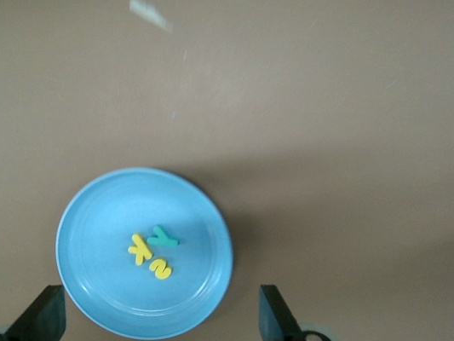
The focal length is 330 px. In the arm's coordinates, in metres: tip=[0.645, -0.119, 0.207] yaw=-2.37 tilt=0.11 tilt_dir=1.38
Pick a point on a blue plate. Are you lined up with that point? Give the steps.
Blue plate: pixel (96, 275)
Where the gripper would land: (191, 197)
Offset right in the image ≈ -0.114 m
Offset up in the image ≈ -0.096 m
Image right, in the arm's axes = (cos(yaw), sin(yaw)) = (cos(-2.37), sin(-2.37)) = (-0.717, -0.697)
Image up, in the arm's axes = (-sin(yaw), cos(yaw)) = (0.697, -0.717)
Move = offset right × image right + offset up × image up = -0.114 × (-0.717, -0.697) + (-0.096) × (0.697, -0.717) = (0.015, 0.148) m
New position = tip + move = (0.645, -0.119) + (0.015, 0.148) = (0.660, 0.029) m
Distance to move = √(0.015² + 0.148²) = 0.149 m
Lined up (within 0.02 m)? 0.149 ≥ 0.02, so no
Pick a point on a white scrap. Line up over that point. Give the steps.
White scrap: pixel (149, 12)
Where the gripper would land: (191, 197)
Offset right in the image ≈ -0.042 m
Offset up in the image ≈ 0.199 m
Image right, in the arm's axes = (cos(yaw), sin(yaw)) = (cos(-2.37), sin(-2.37)) = (-0.717, -0.697)
Image up, in the arm's axes = (-sin(yaw), cos(yaw)) = (0.697, -0.717)
Move = offset right × image right + offset up × image up = -0.042 × (-0.717, -0.697) + 0.199 × (0.697, -0.717) = (0.169, -0.113) m
New position = tip + move = (0.645, -0.119) + (0.169, -0.113) = (0.814, -0.232) m
Distance to move = √(0.169² + (-0.113)²) = 0.203 m
Lined up before moving (within 0.02 m)? 0.203 ≥ 0.02, so no
